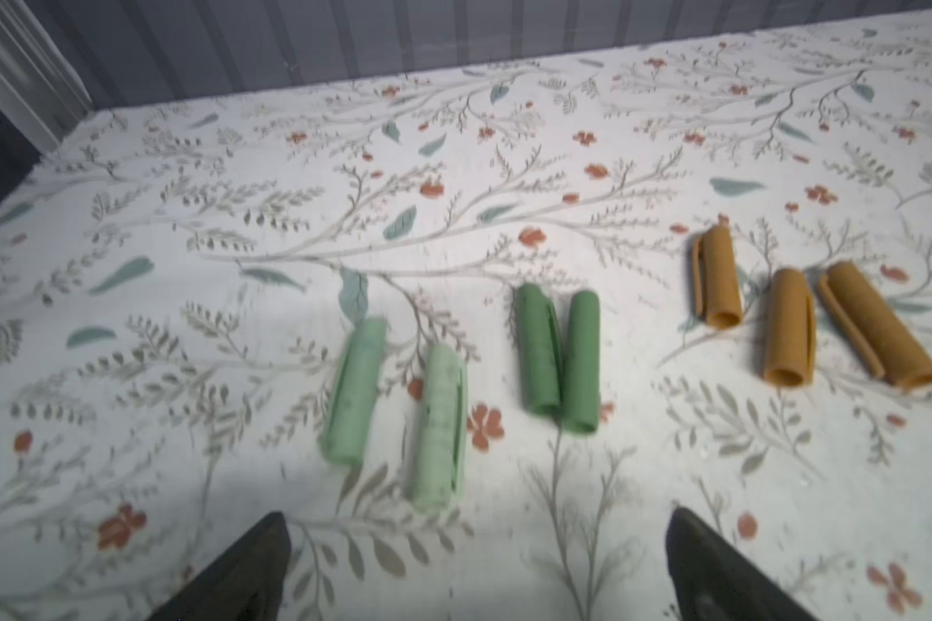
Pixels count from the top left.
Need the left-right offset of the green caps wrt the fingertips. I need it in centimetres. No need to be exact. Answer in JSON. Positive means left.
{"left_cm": -4}
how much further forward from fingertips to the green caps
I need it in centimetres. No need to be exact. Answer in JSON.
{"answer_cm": 6}
